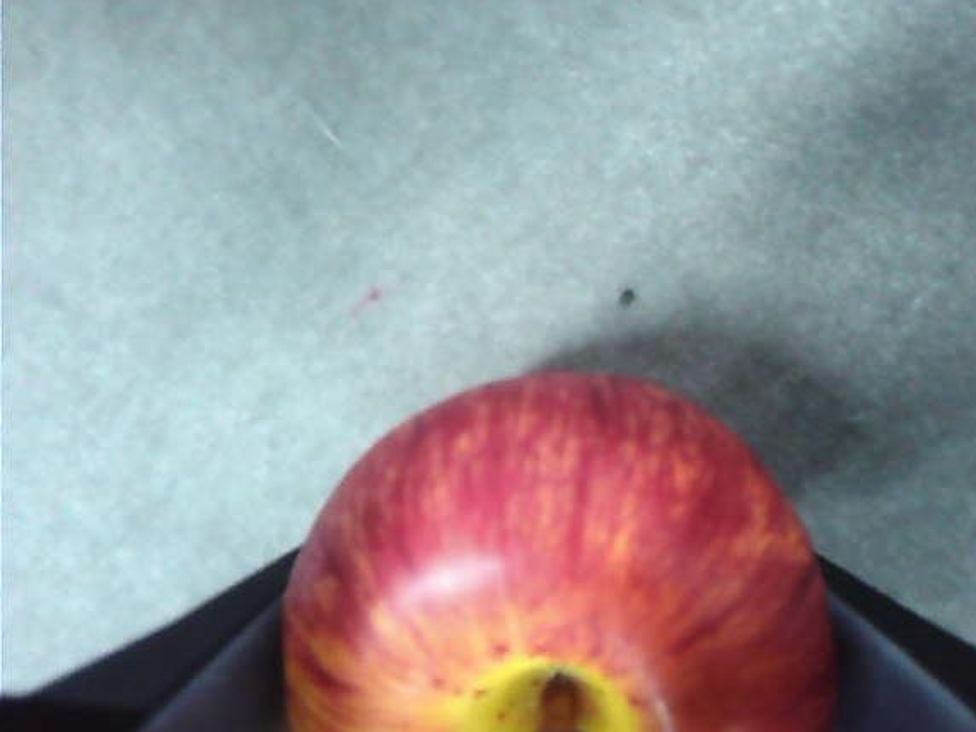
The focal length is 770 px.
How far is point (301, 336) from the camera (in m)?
0.15
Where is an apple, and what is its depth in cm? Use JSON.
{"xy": [558, 601], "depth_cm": 8.0}
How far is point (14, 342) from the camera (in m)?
0.16
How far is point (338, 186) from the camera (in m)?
0.14
